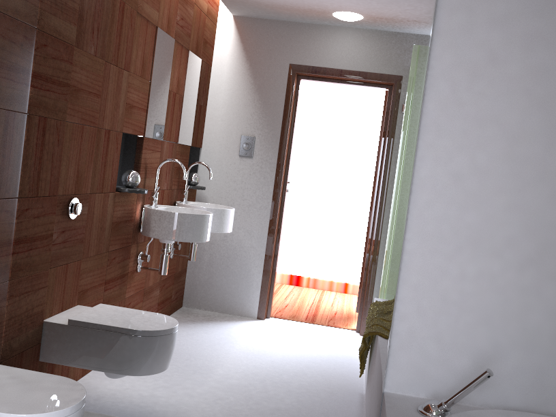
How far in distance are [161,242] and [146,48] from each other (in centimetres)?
71

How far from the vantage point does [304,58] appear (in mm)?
2117

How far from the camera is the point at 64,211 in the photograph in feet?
7.44

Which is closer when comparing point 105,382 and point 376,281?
point 376,281

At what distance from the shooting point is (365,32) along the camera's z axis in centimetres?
208

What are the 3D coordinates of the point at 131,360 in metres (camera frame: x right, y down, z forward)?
(-0.54, 0.56, 2.26)

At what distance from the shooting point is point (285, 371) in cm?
218

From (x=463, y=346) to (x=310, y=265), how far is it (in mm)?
604

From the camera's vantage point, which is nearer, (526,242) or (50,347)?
(526,242)

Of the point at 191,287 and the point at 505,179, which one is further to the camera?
the point at 191,287

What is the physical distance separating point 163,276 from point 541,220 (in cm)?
135

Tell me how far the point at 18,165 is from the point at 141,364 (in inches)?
34.1

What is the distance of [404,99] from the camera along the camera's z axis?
2077 mm

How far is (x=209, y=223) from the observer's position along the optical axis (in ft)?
7.20

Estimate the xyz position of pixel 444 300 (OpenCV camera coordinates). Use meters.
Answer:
(0.58, 0.32, 2.11)

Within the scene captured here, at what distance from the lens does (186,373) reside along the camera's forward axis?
2.23 metres

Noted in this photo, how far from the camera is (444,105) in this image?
208 cm

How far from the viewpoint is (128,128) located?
2220mm

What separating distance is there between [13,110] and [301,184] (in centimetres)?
107

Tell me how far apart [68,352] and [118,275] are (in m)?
0.36

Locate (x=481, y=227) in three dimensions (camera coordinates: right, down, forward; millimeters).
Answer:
(704, 67, 2082)
